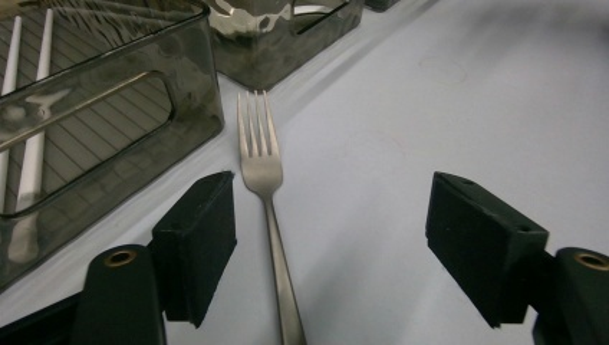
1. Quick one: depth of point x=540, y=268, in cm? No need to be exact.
About 7 cm.
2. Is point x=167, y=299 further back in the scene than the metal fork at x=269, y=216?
no
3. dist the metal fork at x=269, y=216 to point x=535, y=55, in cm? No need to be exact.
It's about 29 cm.
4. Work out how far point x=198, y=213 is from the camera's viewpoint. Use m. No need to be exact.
About 0.07 m.
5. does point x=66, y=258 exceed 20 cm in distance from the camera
no
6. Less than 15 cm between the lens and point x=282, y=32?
no
